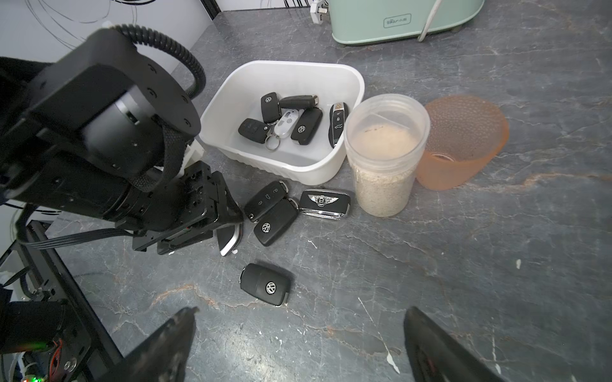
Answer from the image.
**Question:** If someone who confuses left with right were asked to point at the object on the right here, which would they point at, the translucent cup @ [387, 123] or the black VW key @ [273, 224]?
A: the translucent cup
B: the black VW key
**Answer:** B

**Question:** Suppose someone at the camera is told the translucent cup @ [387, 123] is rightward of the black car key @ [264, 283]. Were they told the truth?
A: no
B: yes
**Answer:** B

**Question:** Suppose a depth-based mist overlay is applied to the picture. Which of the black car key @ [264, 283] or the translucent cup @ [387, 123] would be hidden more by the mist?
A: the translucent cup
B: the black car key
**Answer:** B

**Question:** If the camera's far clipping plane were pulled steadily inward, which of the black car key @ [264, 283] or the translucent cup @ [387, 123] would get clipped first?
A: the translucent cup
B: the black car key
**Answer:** B

